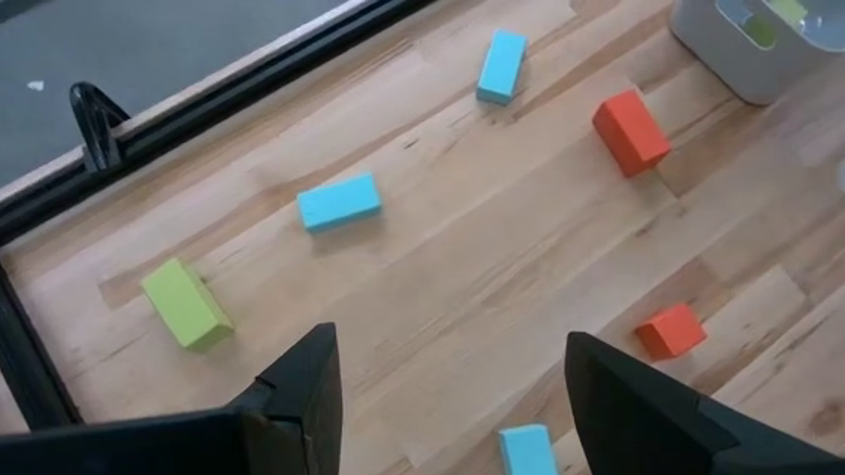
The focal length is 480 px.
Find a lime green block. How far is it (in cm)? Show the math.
Pixel: (180, 297)
Endpoints: (159, 269), (213, 344)
Size in the image = √((213 − 159)² + (344 − 269)²) = 92 px
Physical size ≈ 6.5 cm
Depth = focal length × physical size ÷ size in the image = 480 × 6.5 ÷ 92 = 33.9 cm
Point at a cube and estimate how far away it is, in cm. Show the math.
Pixel: (670, 334)
Endpoints: (646, 348), (696, 318)
Size in the image = √((696 − 646)² + (348 − 318)²) = 58 px
Physical size ≈ 4.1 cm
Depth = focal length × physical size ÷ size in the image = 480 × 4.1 ÷ 58 = 33.9 cm
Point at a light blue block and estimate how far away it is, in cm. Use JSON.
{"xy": [527, 456], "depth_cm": 32.2}
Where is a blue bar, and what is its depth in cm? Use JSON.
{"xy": [508, 49], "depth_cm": 41.3}
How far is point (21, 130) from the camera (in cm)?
134.2
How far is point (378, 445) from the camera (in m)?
0.340
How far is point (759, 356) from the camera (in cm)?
36.9
